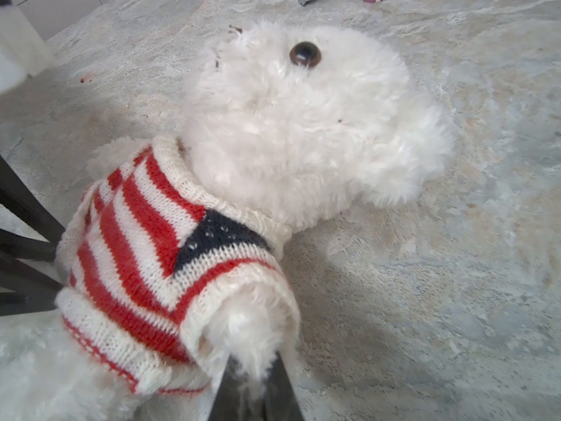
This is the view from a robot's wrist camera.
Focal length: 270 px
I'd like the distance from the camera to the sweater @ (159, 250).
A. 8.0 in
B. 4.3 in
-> B. 4.3 in
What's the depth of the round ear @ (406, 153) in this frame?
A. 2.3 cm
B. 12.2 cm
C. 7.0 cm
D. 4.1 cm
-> B. 12.2 cm
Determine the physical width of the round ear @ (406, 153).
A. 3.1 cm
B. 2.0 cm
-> A. 3.1 cm
